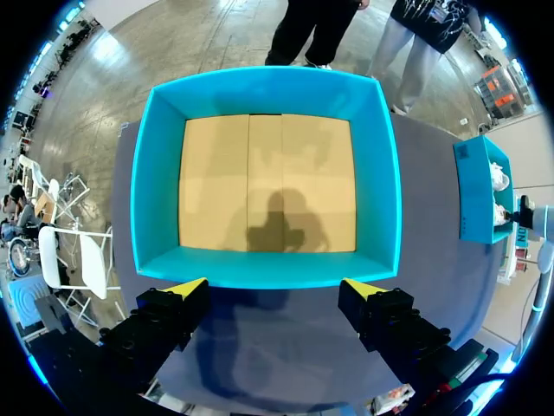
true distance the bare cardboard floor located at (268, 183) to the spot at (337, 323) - 34.2 centimeters
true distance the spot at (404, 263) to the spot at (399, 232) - 22.1 centimeters
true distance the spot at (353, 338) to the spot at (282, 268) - 30.7 centimeters
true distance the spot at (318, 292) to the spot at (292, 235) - 13.4 centimeters
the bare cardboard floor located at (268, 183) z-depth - 33.7 centimeters
